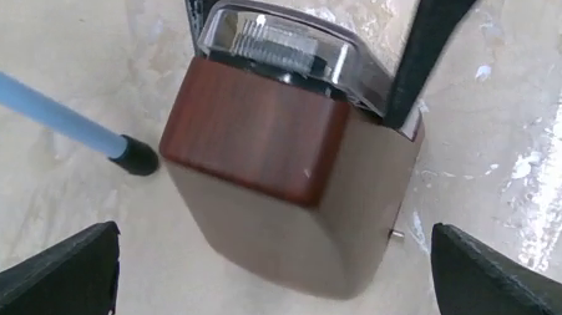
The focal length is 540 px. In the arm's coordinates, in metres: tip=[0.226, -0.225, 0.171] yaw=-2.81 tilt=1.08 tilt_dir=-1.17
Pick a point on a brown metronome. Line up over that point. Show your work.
Brown metronome: at (290, 167)
Where the gripper would land: (272, 234)
Error right in the image ~ 0.010 m
Error up in the image ~ 0.011 m
Image right, in the arm's axes = (cos(yaw), sin(yaw)) = (cos(-2.81), sin(-2.81)) = (-0.946, -0.326)
Image up, in the arm's axes = (-sin(yaw), cos(yaw)) = (0.326, -0.946)
Move = error right * image right + error up * image up = 0.010 * (-0.946, -0.326) + 0.011 * (0.326, -0.946) = (-0.006, -0.014) m
New position = tip + move = (0.226, -0.225) + (-0.006, -0.014) = (0.220, -0.239) m
Distance to move = sqrt((-0.006)**2 + (-0.014)**2) = 0.015 m
Already lined up (within 0.02 m)? 0.015 < 0.02, so yes
